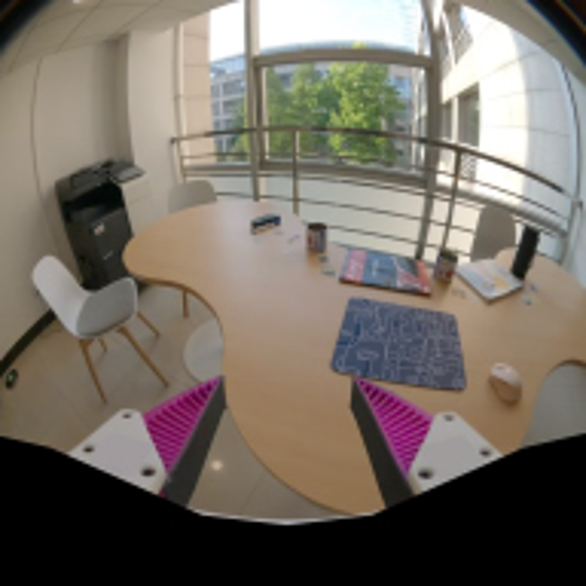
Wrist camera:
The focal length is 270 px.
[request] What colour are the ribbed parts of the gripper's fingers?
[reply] The ribbed parts are bright magenta pink.
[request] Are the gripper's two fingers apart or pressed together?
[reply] The two fingers are apart, with a wide gap between them.
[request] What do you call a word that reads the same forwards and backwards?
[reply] A palindrome
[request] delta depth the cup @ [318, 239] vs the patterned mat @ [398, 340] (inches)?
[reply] 12.7 inches
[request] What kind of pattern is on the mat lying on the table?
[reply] It has a pattern of pale lines on a dark background.
